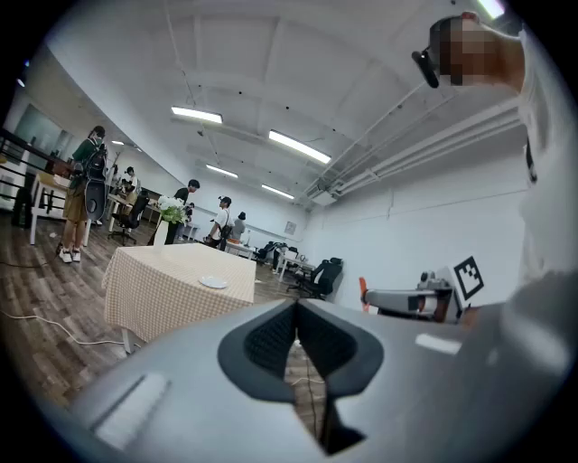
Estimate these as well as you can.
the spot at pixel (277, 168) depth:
439cm
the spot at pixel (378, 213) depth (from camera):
248cm
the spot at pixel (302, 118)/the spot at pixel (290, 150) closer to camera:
The spot at pixel (302, 118)
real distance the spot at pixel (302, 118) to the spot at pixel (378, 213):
253cm
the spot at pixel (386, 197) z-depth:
242cm
